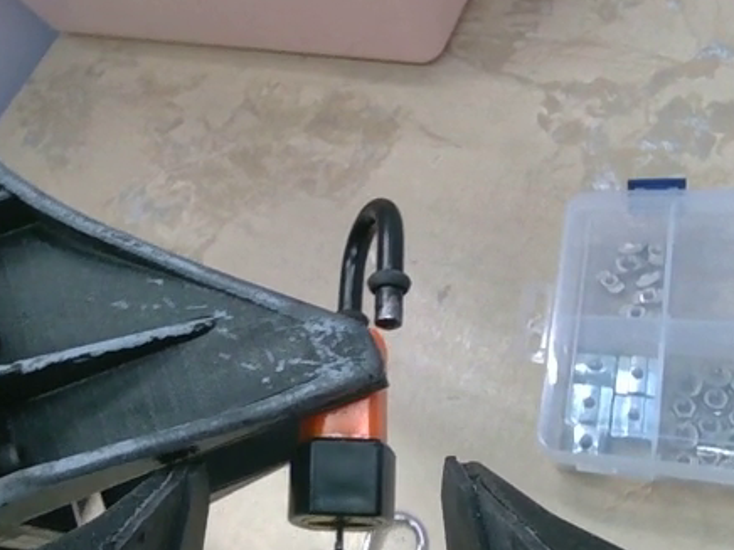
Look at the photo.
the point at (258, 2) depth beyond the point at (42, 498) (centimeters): 36.6
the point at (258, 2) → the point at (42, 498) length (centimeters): 42.8
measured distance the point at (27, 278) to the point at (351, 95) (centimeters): 39.2
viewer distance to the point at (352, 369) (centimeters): 14.7
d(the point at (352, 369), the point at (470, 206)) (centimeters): 30.6
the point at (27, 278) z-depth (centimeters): 15.1
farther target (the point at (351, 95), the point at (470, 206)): point at (351, 95)
